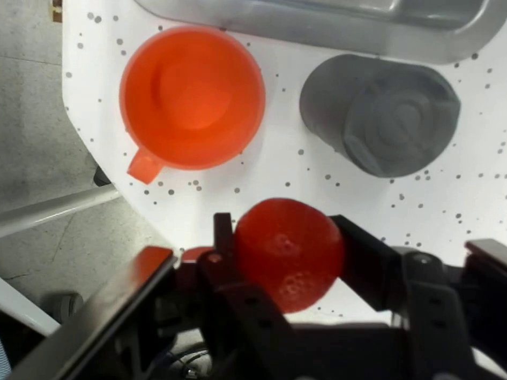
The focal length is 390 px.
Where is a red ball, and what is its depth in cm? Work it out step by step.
Position in the image: (287, 256)
Edges: (248, 210), (330, 288)
Size in the image = sqrt((330 - 248)**2 + (288 - 210)**2) = 113 px
Actual size ~ 4.0 cm
Distance from the camera = focal length * actual size / size in the image = 390 * 4.0 / 113 = 13.8 cm
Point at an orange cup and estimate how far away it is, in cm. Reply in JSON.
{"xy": [197, 96], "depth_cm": 19.3}
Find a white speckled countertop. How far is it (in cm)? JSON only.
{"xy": [492, 176], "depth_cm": 22.4}
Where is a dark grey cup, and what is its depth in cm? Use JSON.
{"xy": [389, 115], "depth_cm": 14.3}
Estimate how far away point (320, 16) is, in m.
0.182
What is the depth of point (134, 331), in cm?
9.9
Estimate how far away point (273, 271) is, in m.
0.134
